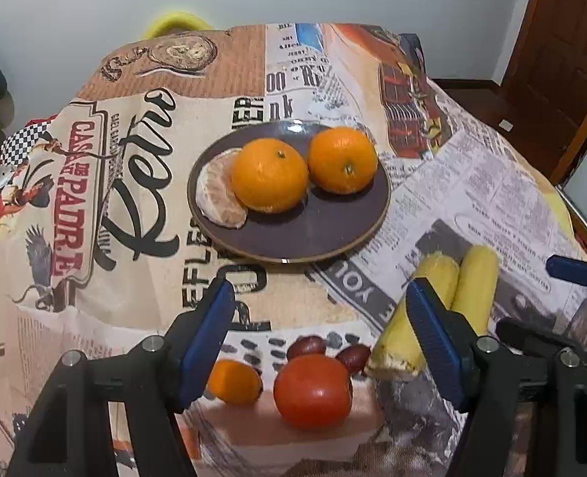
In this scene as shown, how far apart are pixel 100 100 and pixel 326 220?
1.293ft

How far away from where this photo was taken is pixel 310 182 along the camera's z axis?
301 millimetres

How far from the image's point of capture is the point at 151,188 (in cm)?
29.3

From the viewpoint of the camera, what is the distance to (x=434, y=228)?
0.275 m

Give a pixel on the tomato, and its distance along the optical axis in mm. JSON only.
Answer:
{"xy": [312, 391], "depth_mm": 153}

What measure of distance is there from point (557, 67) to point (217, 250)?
2.129 metres

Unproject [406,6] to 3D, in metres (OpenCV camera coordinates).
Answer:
(0.552, -1.161, 1.141)

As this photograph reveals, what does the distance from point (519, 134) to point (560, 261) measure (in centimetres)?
183.4

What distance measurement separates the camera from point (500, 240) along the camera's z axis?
0.265 m

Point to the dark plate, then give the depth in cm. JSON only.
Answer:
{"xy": [321, 231], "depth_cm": 26.3}

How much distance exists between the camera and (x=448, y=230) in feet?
0.907

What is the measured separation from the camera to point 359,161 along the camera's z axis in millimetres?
257

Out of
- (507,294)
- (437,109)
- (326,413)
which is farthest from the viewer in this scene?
(437,109)

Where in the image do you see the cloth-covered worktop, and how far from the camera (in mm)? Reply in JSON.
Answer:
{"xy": [132, 281], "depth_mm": 234}

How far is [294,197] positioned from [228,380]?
0.152 metres

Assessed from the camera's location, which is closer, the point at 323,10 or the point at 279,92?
the point at 279,92

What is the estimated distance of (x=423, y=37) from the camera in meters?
1.313

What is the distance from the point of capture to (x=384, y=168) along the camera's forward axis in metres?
0.294

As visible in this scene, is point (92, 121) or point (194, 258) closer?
point (194, 258)

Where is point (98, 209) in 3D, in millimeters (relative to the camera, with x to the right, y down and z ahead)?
(-206, -24, 274)
